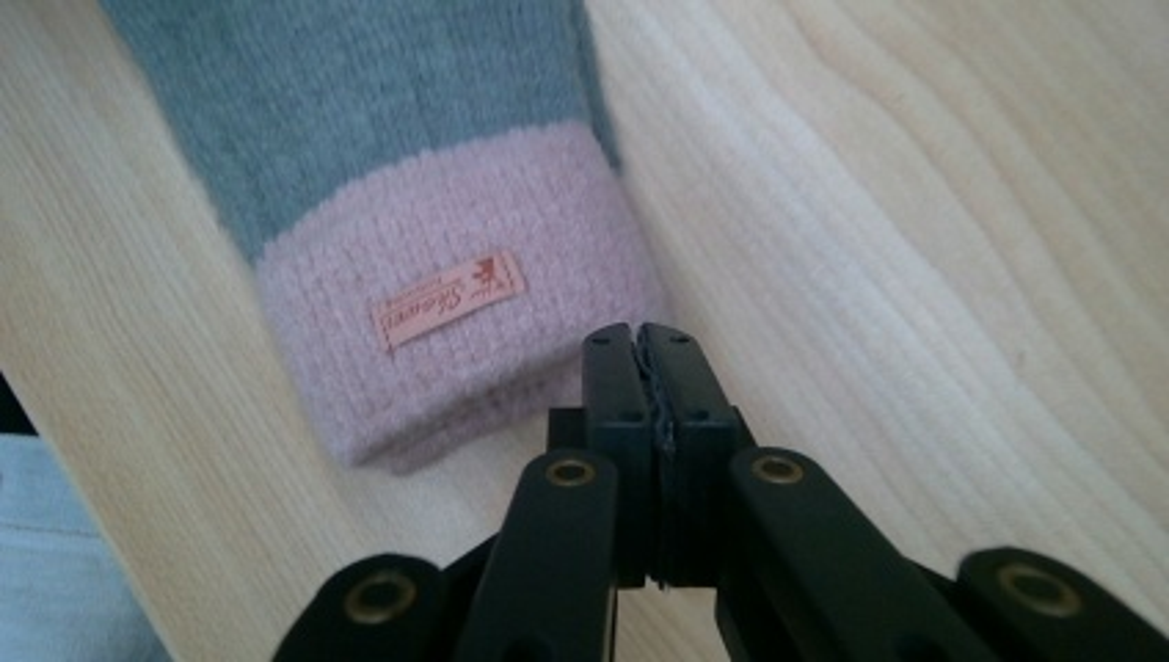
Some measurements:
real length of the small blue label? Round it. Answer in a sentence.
I can't tell, because I don't see any small blue label.
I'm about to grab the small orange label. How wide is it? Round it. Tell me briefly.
About 1 cm, judging by the image.
